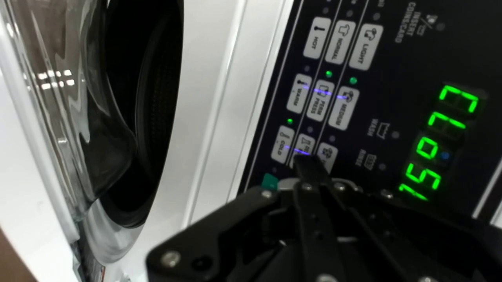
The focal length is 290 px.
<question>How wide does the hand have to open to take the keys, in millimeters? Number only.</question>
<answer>11</answer>
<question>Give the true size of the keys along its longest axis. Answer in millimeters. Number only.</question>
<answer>24</answer>
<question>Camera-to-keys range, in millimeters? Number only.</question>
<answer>162</answer>
